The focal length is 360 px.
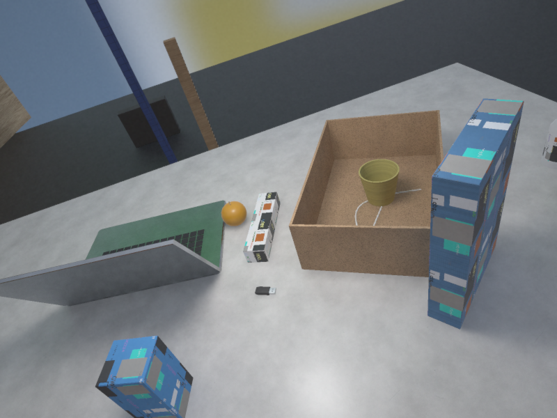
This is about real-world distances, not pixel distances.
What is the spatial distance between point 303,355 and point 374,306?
0.481 ft

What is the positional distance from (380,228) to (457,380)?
238 mm

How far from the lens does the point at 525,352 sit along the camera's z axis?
50.8cm

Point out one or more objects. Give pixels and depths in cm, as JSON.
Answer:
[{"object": "box", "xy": [469, 207], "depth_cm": 40.3}, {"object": "plug", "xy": [265, 290], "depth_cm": 69.1}, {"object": "cup", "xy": [377, 173], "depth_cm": 81.0}]

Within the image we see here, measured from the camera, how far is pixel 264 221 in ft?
2.625

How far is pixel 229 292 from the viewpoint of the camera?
0.718 metres

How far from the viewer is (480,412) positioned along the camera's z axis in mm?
467

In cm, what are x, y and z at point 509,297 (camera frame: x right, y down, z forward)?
(36.5, 14.0, 57.3)

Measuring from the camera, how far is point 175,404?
0.532 metres

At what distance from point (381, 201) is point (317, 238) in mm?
212

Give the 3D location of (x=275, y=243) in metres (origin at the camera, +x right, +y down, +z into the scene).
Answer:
(-0.007, 0.075, 0.793)

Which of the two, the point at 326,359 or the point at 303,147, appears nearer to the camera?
the point at 326,359

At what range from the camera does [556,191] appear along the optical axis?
0.712 metres

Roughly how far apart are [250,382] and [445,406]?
28.1cm

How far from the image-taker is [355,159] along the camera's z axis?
952 millimetres

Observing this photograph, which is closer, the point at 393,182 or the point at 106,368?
the point at 106,368

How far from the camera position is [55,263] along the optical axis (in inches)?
36.69

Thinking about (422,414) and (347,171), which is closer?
(422,414)
